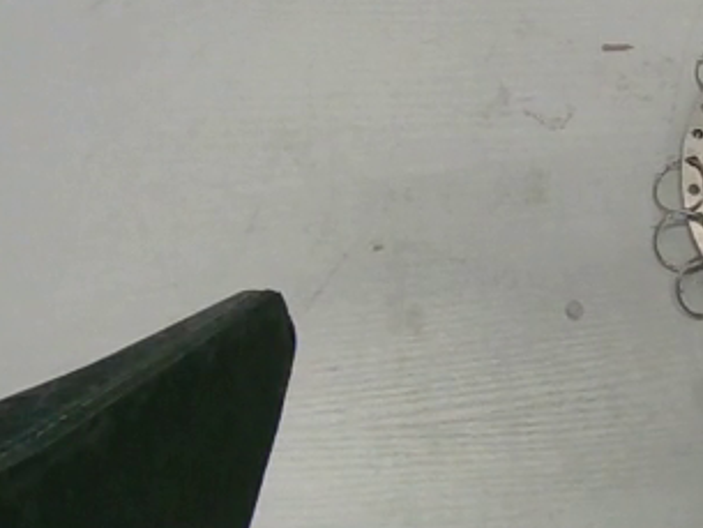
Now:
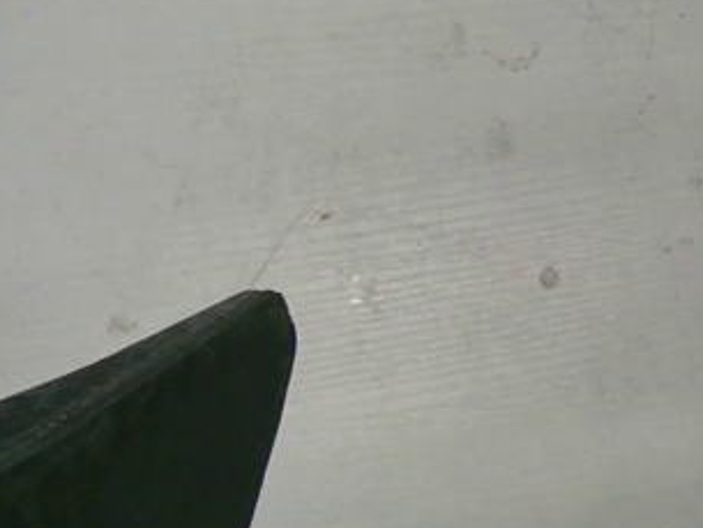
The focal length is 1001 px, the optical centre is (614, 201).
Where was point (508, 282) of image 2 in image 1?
[536, 312]
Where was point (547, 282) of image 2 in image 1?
[572, 314]
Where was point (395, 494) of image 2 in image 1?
[424, 499]
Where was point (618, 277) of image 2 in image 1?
[636, 313]
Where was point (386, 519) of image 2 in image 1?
[414, 522]
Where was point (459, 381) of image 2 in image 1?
[488, 399]
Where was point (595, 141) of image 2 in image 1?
[620, 193]
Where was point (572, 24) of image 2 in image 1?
[604, 91]
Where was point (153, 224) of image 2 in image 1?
[226, 248]
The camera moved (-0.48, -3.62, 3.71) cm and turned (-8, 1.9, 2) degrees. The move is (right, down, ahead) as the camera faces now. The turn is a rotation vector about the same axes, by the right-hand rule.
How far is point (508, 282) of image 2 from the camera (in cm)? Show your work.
Same point in image 1: (536, 312)
Lens distortion: small
Corrected for the turn = (536, 312) rotated by (8, -1.9, -2) degrees = (504, 175)
Parallax in y = 175 - 282 = -107 px
Pixels from centre = 175 - 201 = -26 px
Depth = (focal length · move down - pixels from centre · move ahead) / parallax = (1001 · (-3.62) - (-26) · 3.71) / (-107) = (-3623.62 - (-96.46)) / (-107) = -3527.16 / (-107) = 33.0 cm
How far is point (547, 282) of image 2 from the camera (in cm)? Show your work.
Same point in image 1: (572, 314)
Lens distortion: small
Corrected for the turn = (572, 314) rotated by (8, -1.9, -2) degrees = (541, 176)
Parallax in y = 176 - 282 = -106 px
Pixels from centre = 176 - 201 = -25 px
Depth = (focal length · move down - pixels from centre · move ahead) / parallax = (1001 · (-3.62) - (-25) · 3.71) / (-106) = (-3623.62 - (-92.75)) / (-106) = -3530.87 / (-106) = 33.3 cm
